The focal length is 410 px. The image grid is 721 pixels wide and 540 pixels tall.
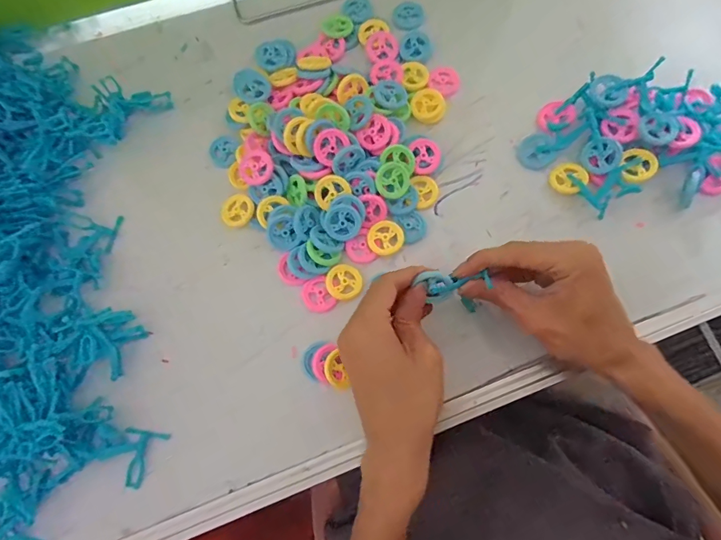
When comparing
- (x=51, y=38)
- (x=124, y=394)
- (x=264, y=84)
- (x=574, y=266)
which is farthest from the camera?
(x=51, y=38)

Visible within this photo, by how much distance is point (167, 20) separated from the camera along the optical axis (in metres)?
0.408

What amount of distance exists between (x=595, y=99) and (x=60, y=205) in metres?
0.455

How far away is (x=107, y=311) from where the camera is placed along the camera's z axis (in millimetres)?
318

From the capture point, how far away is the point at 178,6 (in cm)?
41.6

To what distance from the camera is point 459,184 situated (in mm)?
357

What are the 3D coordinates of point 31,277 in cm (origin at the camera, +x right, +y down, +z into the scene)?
(-26.0, 0.6, 32.4)

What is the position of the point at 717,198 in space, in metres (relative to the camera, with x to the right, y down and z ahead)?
(0.298, -0.060, 0.342)

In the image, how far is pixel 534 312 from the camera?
0.885 feet

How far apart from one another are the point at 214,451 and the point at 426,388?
21.5cm

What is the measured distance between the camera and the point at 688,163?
334 millimetres

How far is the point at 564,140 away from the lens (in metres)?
0.348

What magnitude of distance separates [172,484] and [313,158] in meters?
0.286

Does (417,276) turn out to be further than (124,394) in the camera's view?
No

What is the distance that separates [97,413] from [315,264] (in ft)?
0.643

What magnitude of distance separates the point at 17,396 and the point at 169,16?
368mm

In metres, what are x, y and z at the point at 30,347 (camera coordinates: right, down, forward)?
(-0.248, 0.058, 0.308)

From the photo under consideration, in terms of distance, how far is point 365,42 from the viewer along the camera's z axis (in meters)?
0.386

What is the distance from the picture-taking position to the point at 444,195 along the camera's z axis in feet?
1.164

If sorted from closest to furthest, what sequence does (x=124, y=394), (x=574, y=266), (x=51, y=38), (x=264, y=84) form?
(x=574, y=266)
(x=124, y=394)
(x=264, y=84)
(x=51, y=38)

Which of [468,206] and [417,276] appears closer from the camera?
[417,276]

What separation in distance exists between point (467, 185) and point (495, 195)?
25mm
